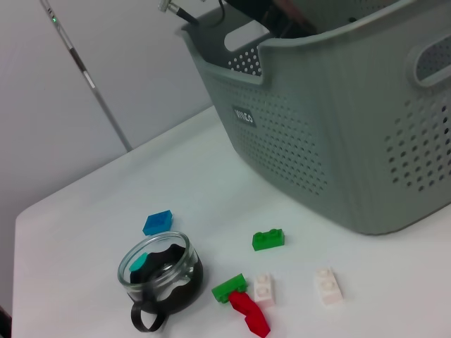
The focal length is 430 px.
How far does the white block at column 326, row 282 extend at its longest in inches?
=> 1.2 inches
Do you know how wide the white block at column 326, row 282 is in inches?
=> 0.6 inches
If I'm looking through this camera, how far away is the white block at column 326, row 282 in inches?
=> 14.0 inches
